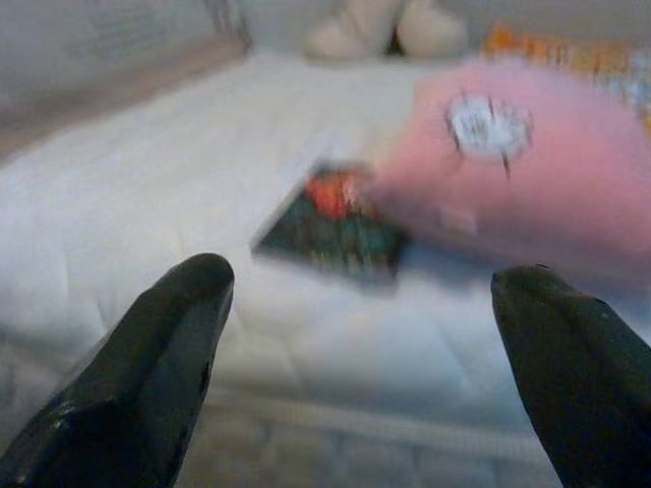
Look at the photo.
What's the camera depth reading for pixel (516, 323)? Roughly is fine.

Roughly 0.09 m from the viewpoint.

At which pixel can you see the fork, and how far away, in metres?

I don't see any fork in this image.

